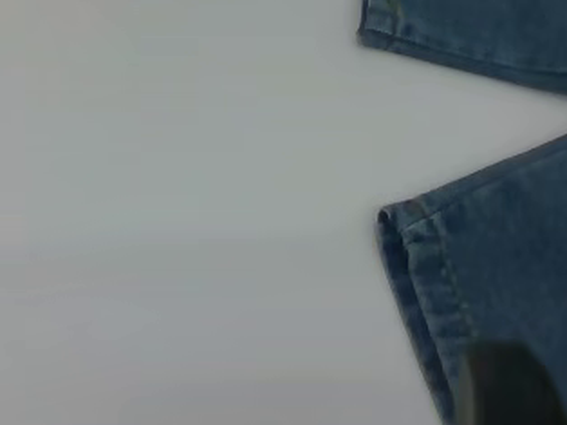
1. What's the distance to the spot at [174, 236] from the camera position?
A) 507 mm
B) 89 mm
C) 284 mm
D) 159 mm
A
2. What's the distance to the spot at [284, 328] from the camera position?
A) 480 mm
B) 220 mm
A
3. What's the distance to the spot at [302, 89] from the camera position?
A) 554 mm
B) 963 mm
A
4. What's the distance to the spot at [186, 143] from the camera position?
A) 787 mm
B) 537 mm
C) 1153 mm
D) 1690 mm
B
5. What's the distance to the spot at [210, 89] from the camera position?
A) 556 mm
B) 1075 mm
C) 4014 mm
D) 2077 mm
A
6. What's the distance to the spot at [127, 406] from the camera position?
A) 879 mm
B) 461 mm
B
